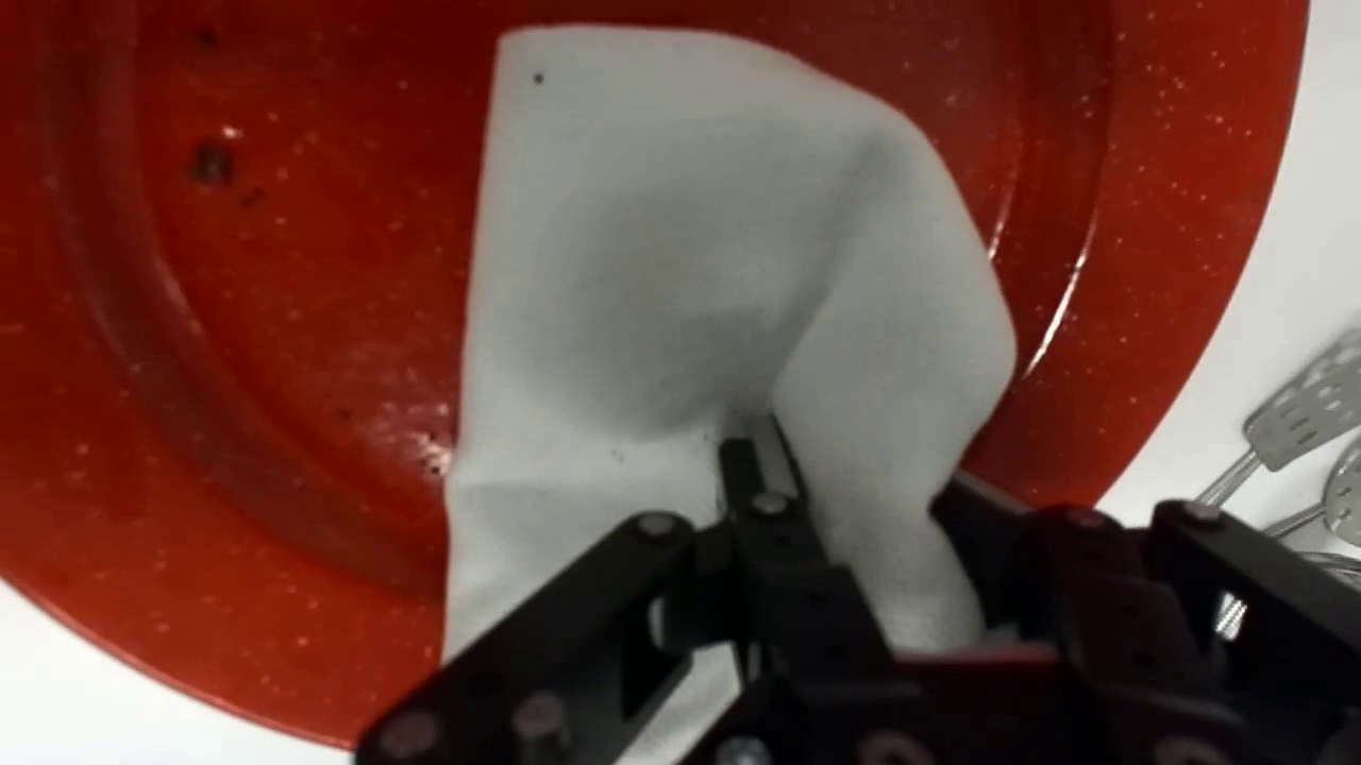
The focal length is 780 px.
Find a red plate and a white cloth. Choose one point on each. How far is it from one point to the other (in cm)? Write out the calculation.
Red plate: pixel (234, 311), depth ~ 14.8 cm
White cloth: pixel (729, 261), depth ~ 15.5 cm
Gap in the image plane ~ 9.5 cm
Depth gap = 15.5 - 14.8 = 0.7 cm
Straight-line distance = sqrt(gap in the image plane**2 + depth gap**2) = sqrt(9.5**2 + 0.7**2) = 9.5 cm
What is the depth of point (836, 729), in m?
0.074
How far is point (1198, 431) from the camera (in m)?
0.234
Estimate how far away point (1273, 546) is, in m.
0.112
